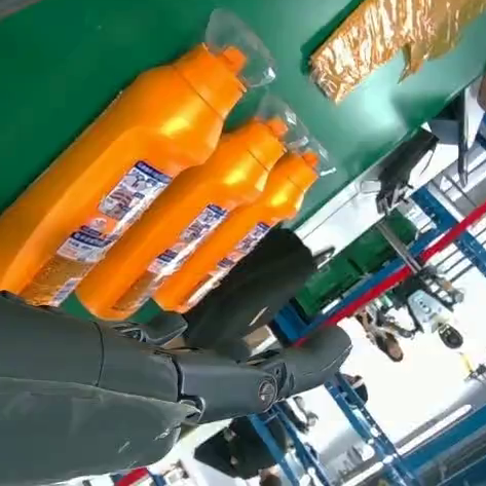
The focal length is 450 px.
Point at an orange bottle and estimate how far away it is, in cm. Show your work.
Position in the image: (221, 183)
Endpoints: (87, 308), (294, 115)
Apparent size = sqrt((294 - 87)^2 + (308 - 115)^2) = 283 px
True size ≈ 28.6 cm
Distance from the camera = focal length * true size / apparent size = 450 * 28.6 / 283 = 45.5 cm
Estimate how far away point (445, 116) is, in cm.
83.2
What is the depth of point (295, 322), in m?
2.896
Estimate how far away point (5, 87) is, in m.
0.275
